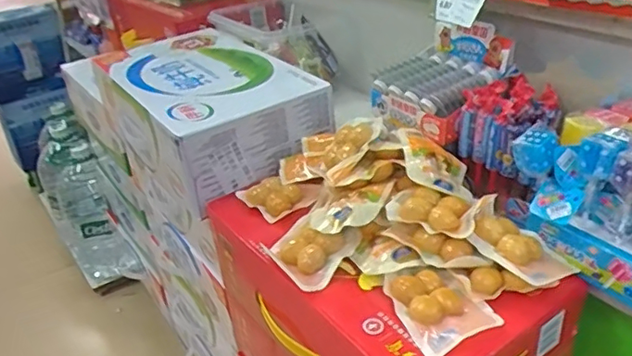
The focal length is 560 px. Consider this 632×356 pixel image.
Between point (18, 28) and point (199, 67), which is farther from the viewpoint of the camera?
point (18, 28)

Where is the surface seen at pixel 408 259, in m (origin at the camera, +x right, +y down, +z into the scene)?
(0.081, 0.072, 0.496)

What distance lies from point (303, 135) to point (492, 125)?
22.8 cm

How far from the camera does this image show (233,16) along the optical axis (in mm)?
938

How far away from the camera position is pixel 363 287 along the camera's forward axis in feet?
1.649

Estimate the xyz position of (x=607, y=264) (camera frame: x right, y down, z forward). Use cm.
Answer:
(23.8, 7.1, 46.0)

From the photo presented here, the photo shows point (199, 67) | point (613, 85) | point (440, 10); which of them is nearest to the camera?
point (613, 85)

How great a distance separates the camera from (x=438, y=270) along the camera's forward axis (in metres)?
0.491

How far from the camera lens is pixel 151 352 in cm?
145.8

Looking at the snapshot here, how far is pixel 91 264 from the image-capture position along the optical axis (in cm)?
146.2

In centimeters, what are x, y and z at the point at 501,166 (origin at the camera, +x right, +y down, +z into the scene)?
(18.5, -1.2, 56.0)

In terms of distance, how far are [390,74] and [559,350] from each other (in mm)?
338

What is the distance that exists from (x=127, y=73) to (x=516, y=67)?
505 millimetres

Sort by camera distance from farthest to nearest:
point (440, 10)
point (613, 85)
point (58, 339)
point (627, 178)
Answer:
point (58, 339) > point (440, 10) > point (613, 85) > point (627, 178)

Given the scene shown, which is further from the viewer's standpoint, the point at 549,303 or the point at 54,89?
the point at 54,89

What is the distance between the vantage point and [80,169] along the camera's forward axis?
1.357 metres

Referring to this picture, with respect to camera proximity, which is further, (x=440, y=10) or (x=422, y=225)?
(x=440, y=10)

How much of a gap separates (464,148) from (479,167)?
2.6cm

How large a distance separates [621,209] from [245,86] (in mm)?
436

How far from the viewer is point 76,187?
1406 millimetres

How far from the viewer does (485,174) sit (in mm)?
583

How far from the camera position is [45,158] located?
158.1cm

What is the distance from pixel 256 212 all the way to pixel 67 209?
1041mm
